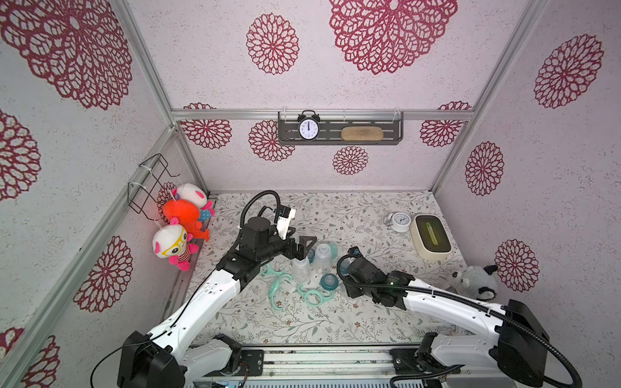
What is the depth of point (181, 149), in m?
1.039
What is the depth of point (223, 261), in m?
0.562
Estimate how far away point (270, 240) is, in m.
0.657
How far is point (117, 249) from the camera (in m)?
0.709
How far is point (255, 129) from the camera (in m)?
1.015
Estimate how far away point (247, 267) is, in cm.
55.3
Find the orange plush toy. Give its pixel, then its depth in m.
(183, 210), 0.891 m
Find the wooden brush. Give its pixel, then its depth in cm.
(348, 133), 92.6 cm
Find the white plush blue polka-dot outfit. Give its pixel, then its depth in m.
(193, 193), 0.952 m
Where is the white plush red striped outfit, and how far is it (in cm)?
(171, 240), 81.9 cm
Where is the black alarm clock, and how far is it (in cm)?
(309, 126), 91.2 cm
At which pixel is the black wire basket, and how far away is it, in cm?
(152, 175), 80.6 cm
